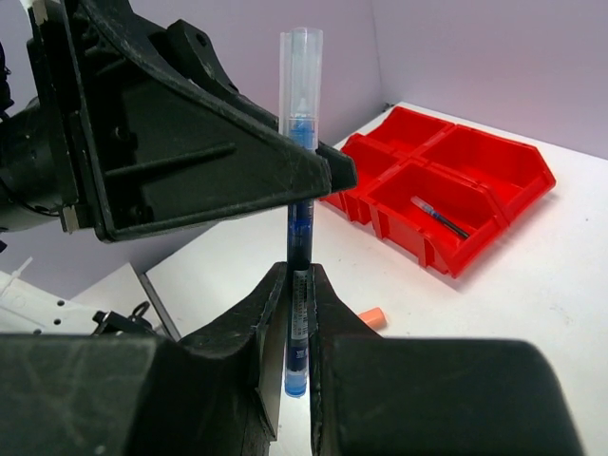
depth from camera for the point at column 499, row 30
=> 62.5 centimeters
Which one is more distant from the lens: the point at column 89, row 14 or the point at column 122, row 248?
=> The point at column 122, row 248
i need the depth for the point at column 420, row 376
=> 3.2 centimeters
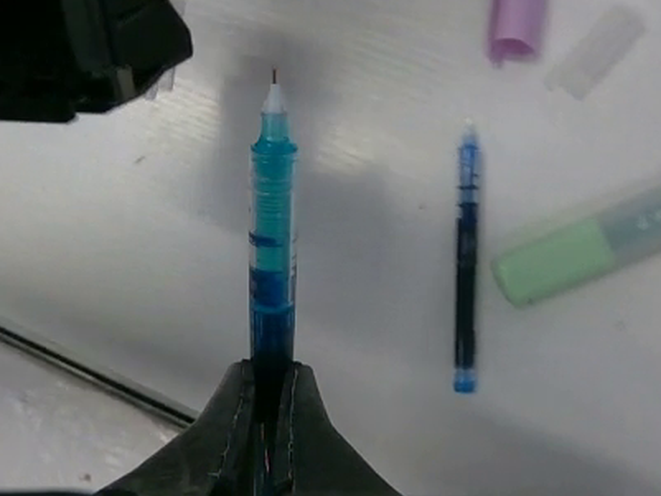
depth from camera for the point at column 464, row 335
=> 29.3 centimeters
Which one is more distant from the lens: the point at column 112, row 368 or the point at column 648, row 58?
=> The point at column 112, row 368
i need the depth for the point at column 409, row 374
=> 30.2 centimeters
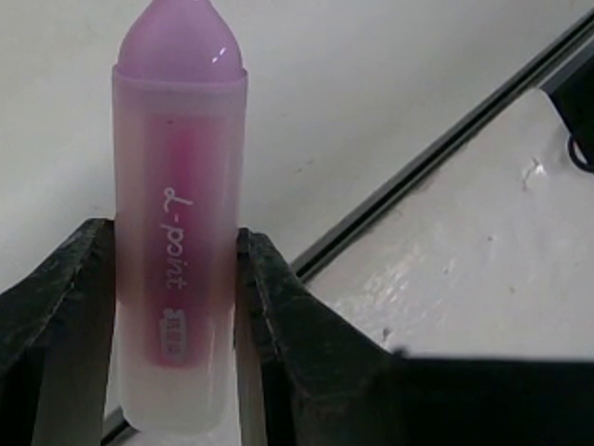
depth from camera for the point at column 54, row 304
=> 9.7 centimeters
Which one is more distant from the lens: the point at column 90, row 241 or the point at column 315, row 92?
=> The point at column 315, row 92
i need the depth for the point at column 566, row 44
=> 46.7 centimeters
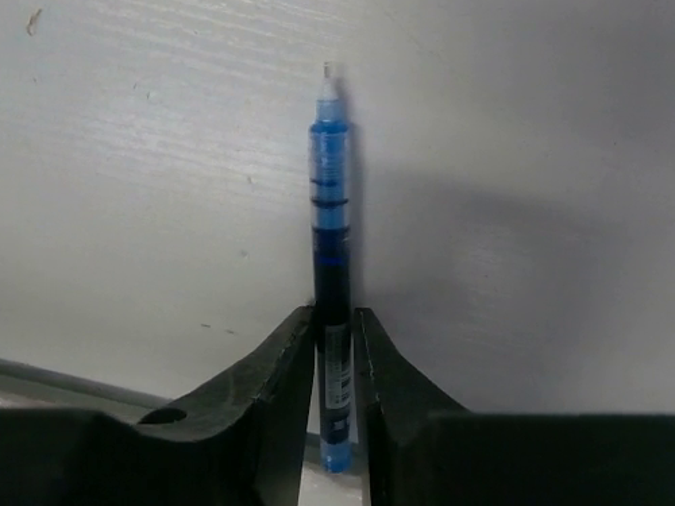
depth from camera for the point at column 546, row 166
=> 11.5 centimeters
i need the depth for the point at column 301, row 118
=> 11.8 centimeters
